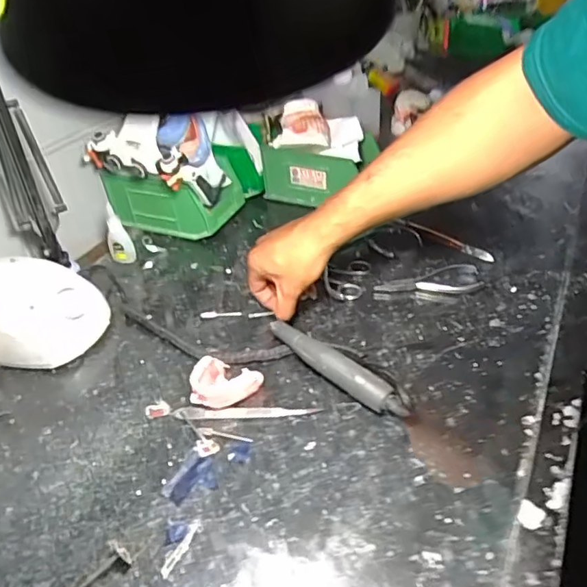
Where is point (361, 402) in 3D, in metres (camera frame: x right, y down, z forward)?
(0.063, 0.101, 0.506)

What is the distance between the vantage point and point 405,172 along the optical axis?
1.554ft

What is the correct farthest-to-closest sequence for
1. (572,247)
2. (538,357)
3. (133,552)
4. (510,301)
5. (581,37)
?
(572,247) > (510,301) > (538,357) > (133,552) > (581,37)

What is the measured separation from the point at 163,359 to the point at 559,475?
388 millimetres

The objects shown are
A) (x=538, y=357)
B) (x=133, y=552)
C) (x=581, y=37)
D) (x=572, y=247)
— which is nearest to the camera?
(x=581, y=37)

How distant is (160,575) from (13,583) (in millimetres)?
108

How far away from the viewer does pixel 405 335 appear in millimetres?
578

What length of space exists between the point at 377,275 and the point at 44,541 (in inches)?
17.03

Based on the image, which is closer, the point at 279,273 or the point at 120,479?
the point at 120,479

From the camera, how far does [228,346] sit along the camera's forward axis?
1.914 feet

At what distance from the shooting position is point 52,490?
0.470 metres

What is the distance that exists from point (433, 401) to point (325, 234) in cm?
18.9

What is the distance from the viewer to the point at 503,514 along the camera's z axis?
421mm

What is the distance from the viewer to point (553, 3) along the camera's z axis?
1.257 meters

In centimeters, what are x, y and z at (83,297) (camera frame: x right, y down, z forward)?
(-22.5, 0.4, 58.0)

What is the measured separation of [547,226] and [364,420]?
41.7 centimetres

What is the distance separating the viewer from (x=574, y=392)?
504 millimetres

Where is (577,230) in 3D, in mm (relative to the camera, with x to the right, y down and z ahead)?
(379, -84, 703)

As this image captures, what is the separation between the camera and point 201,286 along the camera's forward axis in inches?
26.75

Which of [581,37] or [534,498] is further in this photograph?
[534,498]

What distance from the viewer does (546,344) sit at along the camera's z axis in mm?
554

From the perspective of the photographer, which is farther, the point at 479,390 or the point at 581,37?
the point at 479,390

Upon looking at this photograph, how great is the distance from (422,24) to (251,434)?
1221mm
